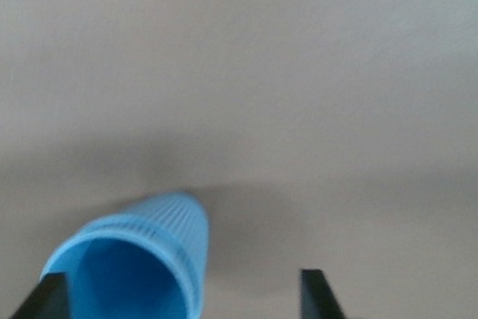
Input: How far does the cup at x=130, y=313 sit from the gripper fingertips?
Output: Around 11.0 centimeters.
